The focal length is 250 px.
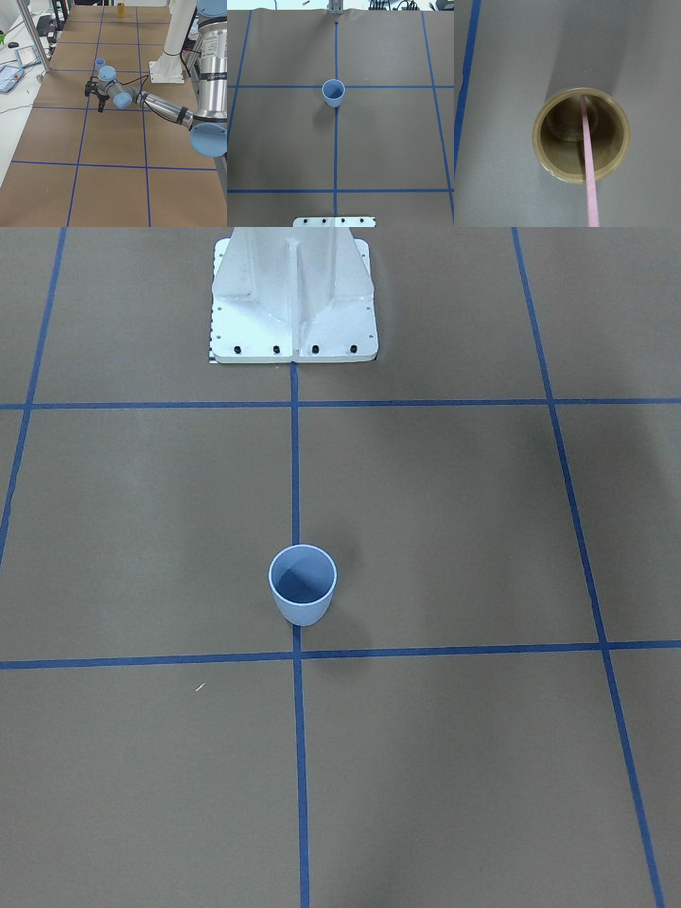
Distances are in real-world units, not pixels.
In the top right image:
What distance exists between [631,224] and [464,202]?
0.23 m

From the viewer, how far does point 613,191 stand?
1.148 ft

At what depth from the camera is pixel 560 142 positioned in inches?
12.34

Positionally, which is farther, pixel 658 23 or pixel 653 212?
pixel 653 212

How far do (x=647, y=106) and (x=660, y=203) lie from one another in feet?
0.46

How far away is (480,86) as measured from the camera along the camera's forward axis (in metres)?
0.33

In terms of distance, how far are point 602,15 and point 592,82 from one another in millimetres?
85

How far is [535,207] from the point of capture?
34.9 centimetres

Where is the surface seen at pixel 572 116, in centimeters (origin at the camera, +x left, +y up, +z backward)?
(-0.6, -0.3, -32.1)

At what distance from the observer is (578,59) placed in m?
0.33

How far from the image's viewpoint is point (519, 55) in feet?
1.06

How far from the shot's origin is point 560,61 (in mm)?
326

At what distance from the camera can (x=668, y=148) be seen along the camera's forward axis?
345mm

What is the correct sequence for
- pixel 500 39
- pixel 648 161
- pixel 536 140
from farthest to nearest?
pixel 648 161
pixel 500 39
pixel 536 140

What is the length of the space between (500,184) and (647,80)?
242 mm

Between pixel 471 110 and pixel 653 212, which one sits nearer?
pixel 471 110

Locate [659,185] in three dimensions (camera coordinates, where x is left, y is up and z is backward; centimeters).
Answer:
(-13.0, -10.2, -35.1)

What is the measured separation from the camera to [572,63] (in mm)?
327

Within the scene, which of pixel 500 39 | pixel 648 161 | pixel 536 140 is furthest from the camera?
pixel 648 161

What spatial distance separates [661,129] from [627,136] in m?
0.14

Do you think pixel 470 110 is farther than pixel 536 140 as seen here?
Yes

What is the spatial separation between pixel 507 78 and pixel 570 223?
21.8 cm

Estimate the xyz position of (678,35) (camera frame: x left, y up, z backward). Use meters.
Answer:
(-0.147, 0.103, -0.328)
